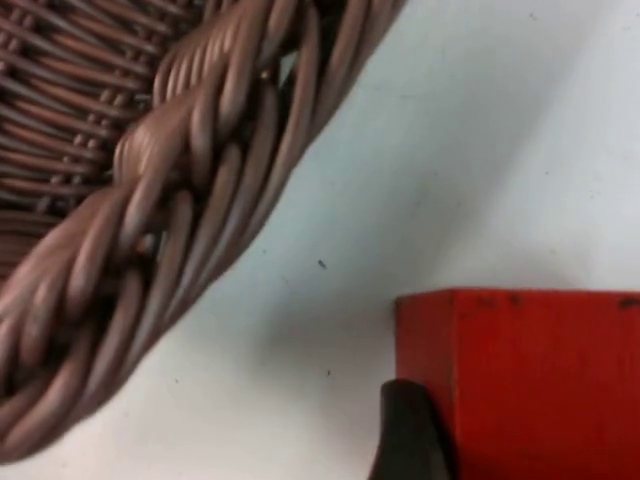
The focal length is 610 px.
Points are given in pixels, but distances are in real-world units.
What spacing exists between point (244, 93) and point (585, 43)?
117 millimetres

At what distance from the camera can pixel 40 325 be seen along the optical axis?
0.236 ft

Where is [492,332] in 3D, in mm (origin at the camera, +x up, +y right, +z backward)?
(-12, 28, -99)

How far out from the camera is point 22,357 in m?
0.072

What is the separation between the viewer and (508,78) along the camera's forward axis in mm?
157

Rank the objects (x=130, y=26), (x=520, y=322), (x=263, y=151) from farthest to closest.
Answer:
(x=130, y=26), (x=520, y=322), (x=263, y=151)

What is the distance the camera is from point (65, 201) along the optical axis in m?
0.130

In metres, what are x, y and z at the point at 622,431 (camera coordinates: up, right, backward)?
(-0.028, 0.049, -0.099)

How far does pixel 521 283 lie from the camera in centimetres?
15.1

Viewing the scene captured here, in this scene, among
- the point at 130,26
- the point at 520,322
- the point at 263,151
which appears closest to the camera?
the point at 263,151

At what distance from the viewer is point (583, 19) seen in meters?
0.160

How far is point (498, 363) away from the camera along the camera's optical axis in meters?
0.099

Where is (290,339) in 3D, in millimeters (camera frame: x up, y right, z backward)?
(-20, -7, -145)

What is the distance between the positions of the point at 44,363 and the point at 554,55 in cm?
14.2

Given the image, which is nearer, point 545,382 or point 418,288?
point 545,382

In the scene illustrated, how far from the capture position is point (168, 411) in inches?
5.54

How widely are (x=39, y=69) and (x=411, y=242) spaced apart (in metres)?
0.092

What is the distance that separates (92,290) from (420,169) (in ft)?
0.321

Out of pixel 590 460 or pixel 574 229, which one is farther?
pixel 574 229

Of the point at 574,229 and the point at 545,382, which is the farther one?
the point at 574,229

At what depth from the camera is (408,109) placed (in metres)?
0.154

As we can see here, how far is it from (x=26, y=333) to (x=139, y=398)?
0.073m

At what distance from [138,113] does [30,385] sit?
0.077m
